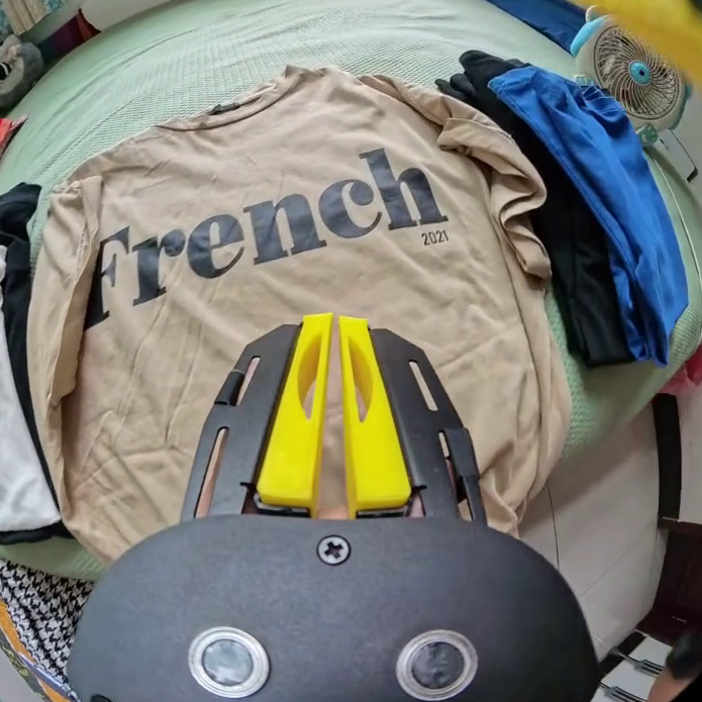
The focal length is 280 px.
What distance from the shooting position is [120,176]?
25.2cm

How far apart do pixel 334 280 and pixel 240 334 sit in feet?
0.34

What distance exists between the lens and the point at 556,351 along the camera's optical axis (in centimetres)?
25.4

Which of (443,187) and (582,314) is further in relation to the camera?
(443,187)

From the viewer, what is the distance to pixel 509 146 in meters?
0.22

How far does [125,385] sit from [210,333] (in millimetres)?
113

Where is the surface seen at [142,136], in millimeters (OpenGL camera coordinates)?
(-281, 288, -247)

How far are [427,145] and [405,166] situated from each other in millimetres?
49

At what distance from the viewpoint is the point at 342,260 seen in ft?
0.88

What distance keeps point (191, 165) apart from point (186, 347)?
0.23m

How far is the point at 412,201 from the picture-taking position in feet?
0.91

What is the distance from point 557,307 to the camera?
266mm

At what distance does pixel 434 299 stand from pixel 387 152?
18.8 cm

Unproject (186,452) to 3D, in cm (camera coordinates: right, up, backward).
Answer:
(-15.2, -9.6, -22.7)

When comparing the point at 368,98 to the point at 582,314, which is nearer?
the point at 582,314

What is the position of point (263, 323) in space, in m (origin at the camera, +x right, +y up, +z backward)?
(-0.082, 0.025, -0.253)

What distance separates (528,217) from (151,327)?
1.387 ft

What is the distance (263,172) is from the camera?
0.897ft

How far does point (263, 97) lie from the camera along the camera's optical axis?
0.28 meters

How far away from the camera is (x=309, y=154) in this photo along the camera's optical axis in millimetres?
280
